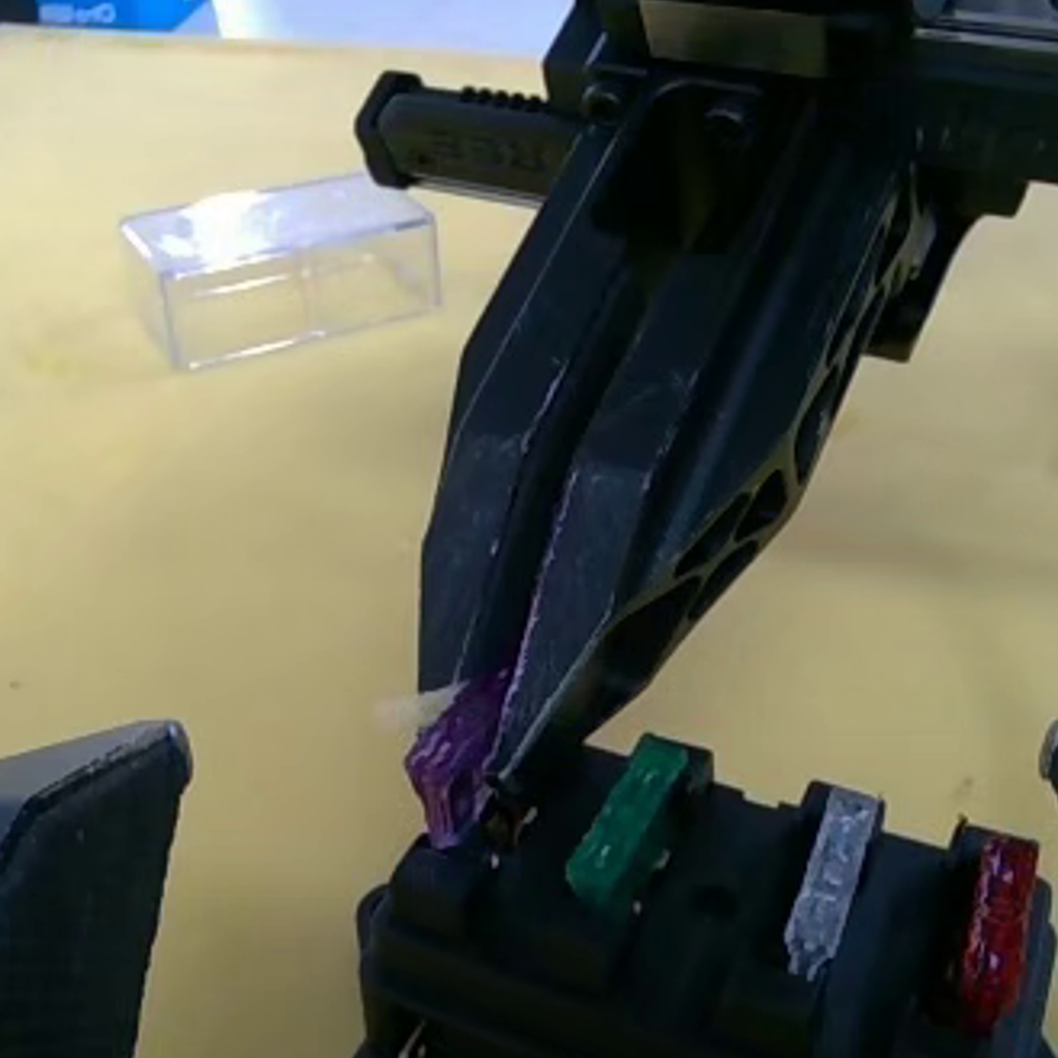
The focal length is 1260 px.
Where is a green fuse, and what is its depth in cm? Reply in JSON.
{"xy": [622, 850], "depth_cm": 11.7}
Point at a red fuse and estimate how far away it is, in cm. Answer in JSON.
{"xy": [988, 972], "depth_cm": 10.8}
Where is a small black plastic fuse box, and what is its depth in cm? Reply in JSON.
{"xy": [709, 1037], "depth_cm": 11.3}
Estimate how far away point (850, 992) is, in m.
0.116
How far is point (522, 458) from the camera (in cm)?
12.2
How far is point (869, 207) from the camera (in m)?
0.128
